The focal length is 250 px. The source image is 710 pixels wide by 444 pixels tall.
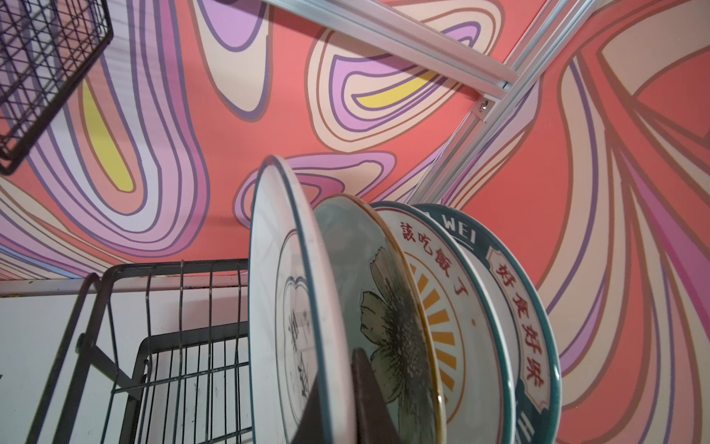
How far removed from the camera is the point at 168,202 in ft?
1.220

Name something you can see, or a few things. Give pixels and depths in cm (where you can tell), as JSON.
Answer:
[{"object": "pale green flower plate", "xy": [384, 315]}, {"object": "lettered-rim plate", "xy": [518, 315], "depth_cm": 15.2}, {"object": "racked sunburst plate", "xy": [434, 307], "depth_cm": 16.9}]

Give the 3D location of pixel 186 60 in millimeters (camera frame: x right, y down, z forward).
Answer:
(-161, -156, 256)

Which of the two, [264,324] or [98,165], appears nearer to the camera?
[264,324]

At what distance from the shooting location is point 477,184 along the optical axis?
0.382 m

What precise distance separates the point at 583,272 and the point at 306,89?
36.0cm

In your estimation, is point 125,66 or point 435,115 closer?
point 125,66

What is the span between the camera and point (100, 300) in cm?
18.8

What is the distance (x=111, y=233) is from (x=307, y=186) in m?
0.308

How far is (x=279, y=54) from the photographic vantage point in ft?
0.885

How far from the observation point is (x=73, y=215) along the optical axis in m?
0.347

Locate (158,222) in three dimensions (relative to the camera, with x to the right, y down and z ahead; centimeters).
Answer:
(-28.9, 0.1, 39.0)

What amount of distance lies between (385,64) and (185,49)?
0.216m

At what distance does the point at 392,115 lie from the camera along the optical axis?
0.350 meters

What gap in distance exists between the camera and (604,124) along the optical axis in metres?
0.253

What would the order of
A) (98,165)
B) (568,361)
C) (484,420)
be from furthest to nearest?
(98,165) > (568,361) > (484,420)

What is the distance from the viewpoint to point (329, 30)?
0.263 m

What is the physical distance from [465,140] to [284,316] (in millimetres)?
350
